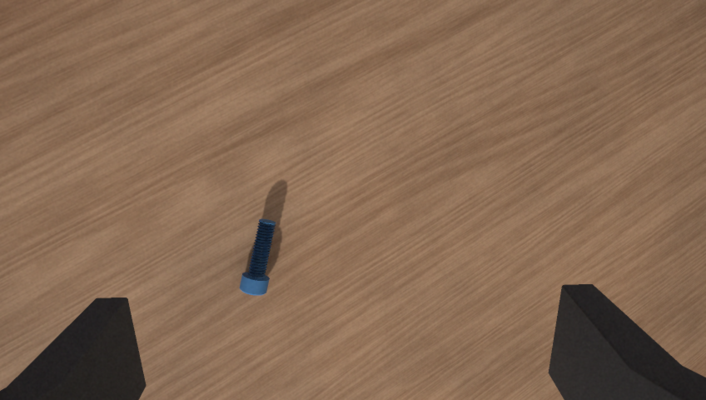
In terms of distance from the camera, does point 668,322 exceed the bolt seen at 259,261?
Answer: Yes.
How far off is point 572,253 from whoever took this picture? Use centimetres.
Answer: 21.2 cm.
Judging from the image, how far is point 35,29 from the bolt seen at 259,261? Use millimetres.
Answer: 93 mm.
